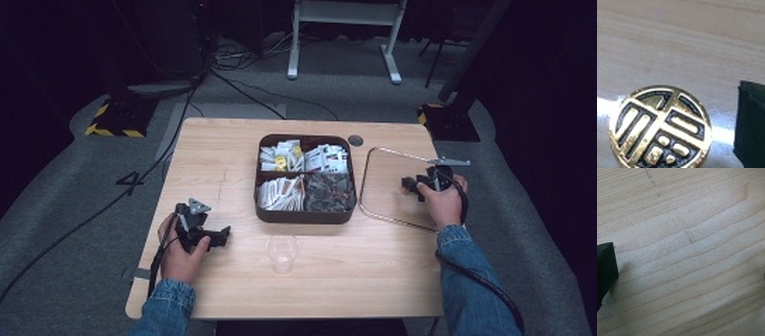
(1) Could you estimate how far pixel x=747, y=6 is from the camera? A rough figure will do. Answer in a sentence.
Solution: Its depth is about 17 cm.
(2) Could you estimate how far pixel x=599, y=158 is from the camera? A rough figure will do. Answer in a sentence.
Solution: Its depth is about 13 cm.
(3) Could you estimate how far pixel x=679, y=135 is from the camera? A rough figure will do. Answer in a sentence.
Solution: Its depth is about 9 cm.
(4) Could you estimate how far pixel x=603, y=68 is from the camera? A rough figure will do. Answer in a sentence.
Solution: Its depth is about 15 cm.
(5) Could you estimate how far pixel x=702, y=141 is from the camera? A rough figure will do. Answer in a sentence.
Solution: Its depth is about 9 cm.
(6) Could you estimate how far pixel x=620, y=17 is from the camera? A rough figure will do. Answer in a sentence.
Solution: Its depth is about 17 cm.
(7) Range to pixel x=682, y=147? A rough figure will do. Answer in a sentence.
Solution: The camera is 9 cm from pixel x=682, y=147.
